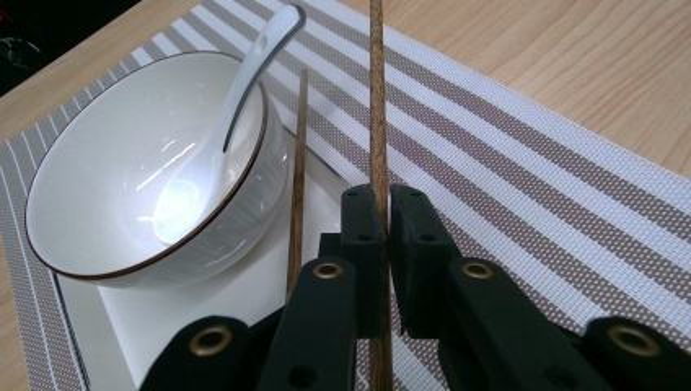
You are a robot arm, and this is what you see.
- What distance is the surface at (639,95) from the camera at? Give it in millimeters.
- Roughly 180 millimeters
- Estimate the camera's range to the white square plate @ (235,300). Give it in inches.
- Roughly 7.1 inches
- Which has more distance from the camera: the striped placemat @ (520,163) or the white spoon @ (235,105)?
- The striped placemat
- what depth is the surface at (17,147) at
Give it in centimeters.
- Roughly 29.9 centimeters
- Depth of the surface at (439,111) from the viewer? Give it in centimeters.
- Roughly 20.7 centimeters
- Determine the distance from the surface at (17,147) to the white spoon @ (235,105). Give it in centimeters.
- Roughly 27.3 centimeters
